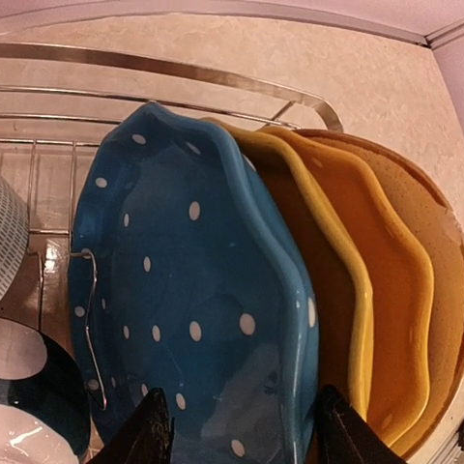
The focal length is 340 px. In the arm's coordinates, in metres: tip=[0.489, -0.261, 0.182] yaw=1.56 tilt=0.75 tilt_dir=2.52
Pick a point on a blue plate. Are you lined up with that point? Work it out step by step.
Blue plate: pixel (202, 311)
Going straight down, the gripper lands at: (241, 401)
Error right in the picture ≈ -0.002 m
Error up in the picture ≈ 0.026 m
Picture right, in the arm's axes = (cos(yaw), sin(yaw)) = (cos(1.56), sin(1.56)) = (0.011, 1.000)
Picture up, in the arm's axes = (-sin(yaw), cos(yaw)) = (-1.000, 0.011)
Move = error right × picture right + error up × picture up = -0.002 × (0.011, 1.000) + 0.026 × (-1.000, 0.011) = (-0.026, -0.002) m
Target = tip + move = (0.489, -0.261) + (-0.026, -0.002) = (0.463, -0.263) m
Distance to move = √((-0.026)² + (-0.002)²) = 0.026 m
Lined up (within 0.02 m)? 0.026 ≥ 0.02, so no
